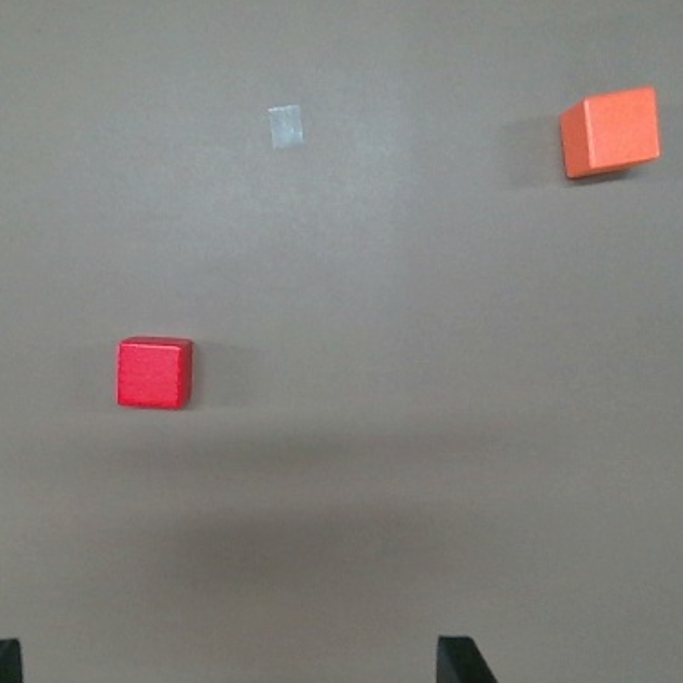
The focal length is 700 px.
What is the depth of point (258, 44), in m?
0.531
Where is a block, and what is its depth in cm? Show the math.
Pixel: (609, 131)
Opposite edges: (604, 95), (617, 168)
Size in pixels = √((617 - 604)² + (168 - 95)²) = 74 px
Actual size ≈ 5.1 cm
Depth = focal length · actual size / size in pixels = 700 · 5.1 / 74 = 48.2 cm
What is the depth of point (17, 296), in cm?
56.8
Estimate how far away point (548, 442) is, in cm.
56.9
